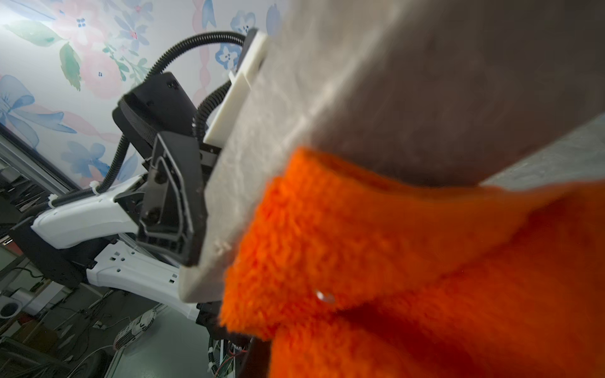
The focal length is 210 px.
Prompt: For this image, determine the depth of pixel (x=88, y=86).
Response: In this image, the depth of pixel (x=88, y=86) is roughly 50.6 cm.

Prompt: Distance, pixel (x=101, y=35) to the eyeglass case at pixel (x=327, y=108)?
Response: Measured in 3D, the distance from pixel (x=101, y=35) to the eyeglass case at pixel (x=327, y=108) is 68.8 cm.

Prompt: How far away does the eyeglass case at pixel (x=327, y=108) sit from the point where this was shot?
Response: From where the picture was taken, the eyeglass case at pixel (x=327, y=108) is about 3.7 cm away.

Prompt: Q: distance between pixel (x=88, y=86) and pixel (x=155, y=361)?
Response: A string stretched from pixel (x=88, y=86) to pixel (x=155, y=361) would measure 67.4 cm.

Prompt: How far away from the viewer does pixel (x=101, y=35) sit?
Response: Pixel (x=101, y=35) appears at a camera distance of 47.6 cm.

